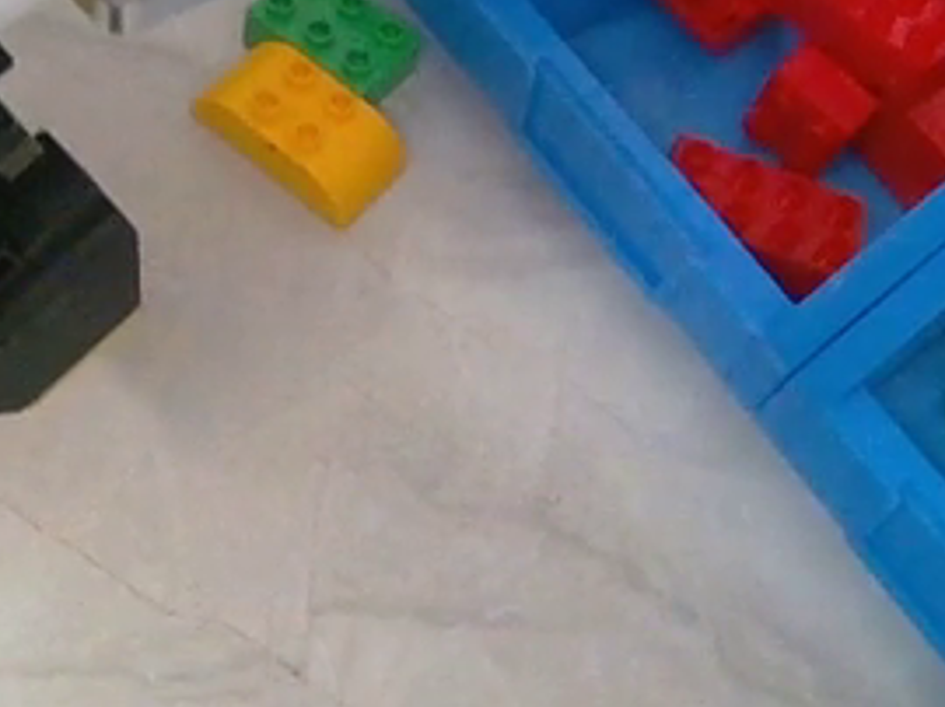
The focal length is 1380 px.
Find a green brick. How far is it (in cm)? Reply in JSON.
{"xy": [316, 15], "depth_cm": 44.0}
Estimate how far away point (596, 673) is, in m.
0.369
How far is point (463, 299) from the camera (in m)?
0.419
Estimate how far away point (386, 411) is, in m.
0.397
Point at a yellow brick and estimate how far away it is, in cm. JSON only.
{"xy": [285, 113], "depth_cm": 42.0}
